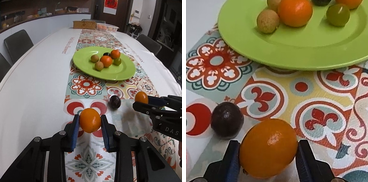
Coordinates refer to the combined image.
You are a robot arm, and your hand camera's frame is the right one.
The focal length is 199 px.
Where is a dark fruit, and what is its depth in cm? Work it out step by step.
Pixel: (227, 120)
Edges: (218, 136), (234, 104)
Apparent size = sqrt((234 - 218)**2 + (136 - 104)**2) = 36 px
True size ~ 2.9 cm
Distance = focal length * true size / apparent size = 199 * 2.9 / 36 = 16.0 cm
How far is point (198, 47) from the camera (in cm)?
23.7
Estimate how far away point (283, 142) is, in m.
0.110
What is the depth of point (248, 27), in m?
0.228
